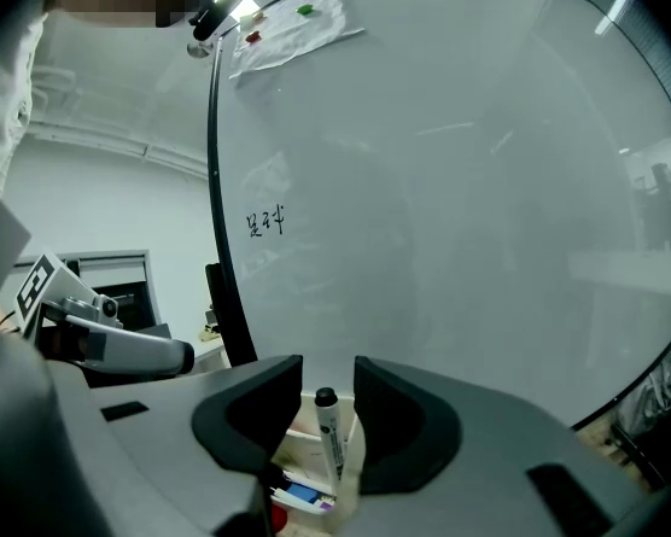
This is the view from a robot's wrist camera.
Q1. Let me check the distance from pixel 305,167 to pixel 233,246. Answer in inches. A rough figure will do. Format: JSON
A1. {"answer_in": 5}

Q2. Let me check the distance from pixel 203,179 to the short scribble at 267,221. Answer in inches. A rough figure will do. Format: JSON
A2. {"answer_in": 118}

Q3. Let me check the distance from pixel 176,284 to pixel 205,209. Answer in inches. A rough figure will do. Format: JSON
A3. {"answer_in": 45}

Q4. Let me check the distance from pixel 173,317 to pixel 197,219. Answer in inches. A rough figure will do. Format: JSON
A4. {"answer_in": 51}

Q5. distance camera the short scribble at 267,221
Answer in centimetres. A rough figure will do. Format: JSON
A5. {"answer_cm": 18}

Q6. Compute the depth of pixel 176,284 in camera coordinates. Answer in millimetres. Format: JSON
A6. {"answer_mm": 1650}

